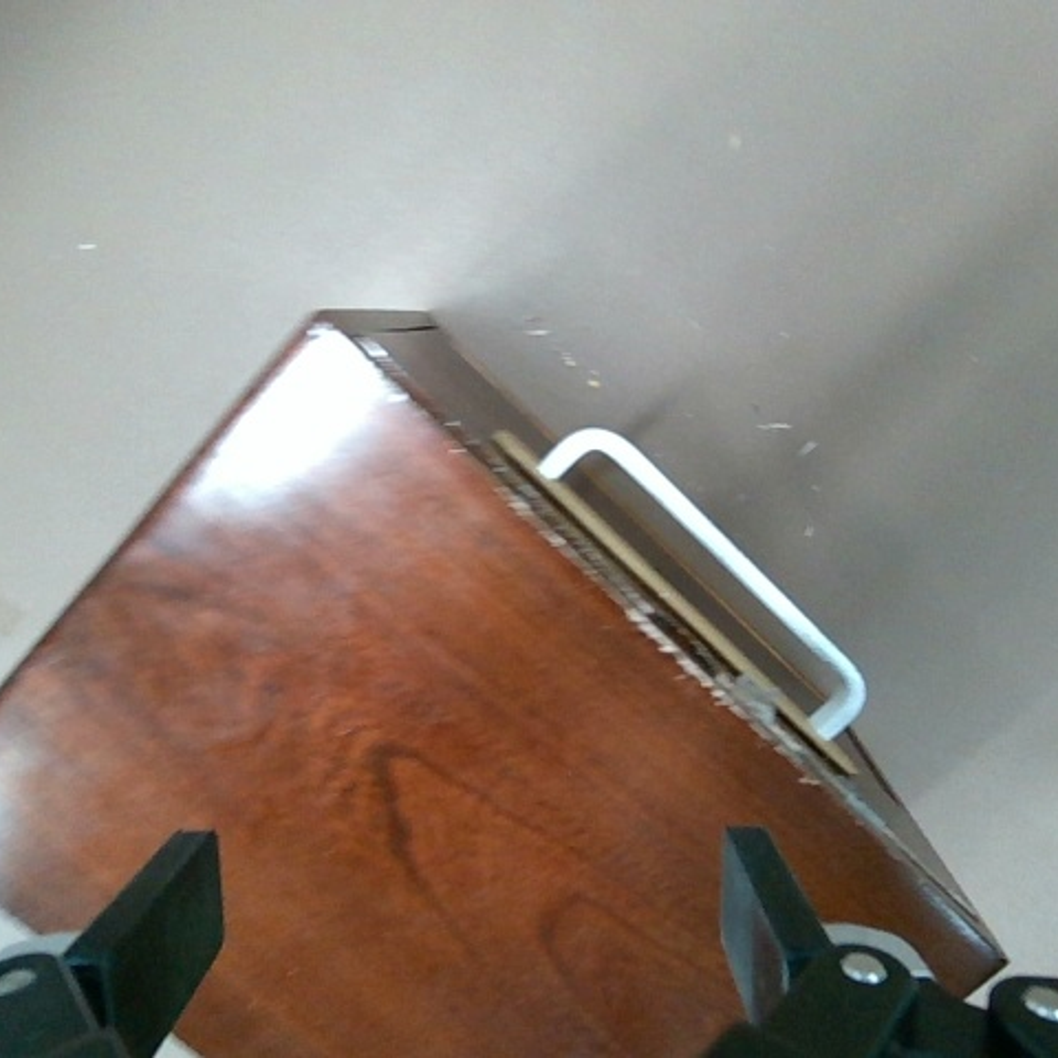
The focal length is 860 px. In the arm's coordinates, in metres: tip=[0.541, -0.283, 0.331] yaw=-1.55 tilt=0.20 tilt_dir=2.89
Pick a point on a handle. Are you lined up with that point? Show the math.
Handle: pixel (843, 706)
Spot straight below the gripper: (518, 616)
Offset right in the image ≈ 0.130 m
Offset up in the image ≈ -0.063 m
Image right, in the arm's axes = (cos(yaw), sin(yaw)) = (cos(-1.55), sin(-1.55)) = (0.021, -1.000)
Image up, in the arm's axes = (-sin(yaw), cos(yaw)) = (1.000, 0.021)
Move = offset right * image right + offset up * image up = 0.130 * (0.021, -1.000) + (-0.063) * (1.000, 0.021) = (-0.060, -0.131) m
Target = tip + move = (0.541, -0.283) + (-0.060, -0.131) = (0.481, -0.414) m
Length of the move = sqrt((-0.060)^2 + (-0.131)^2) = 0.144 m
Lined up (within 0.02 m)? 0.144 >= 0.02, so no
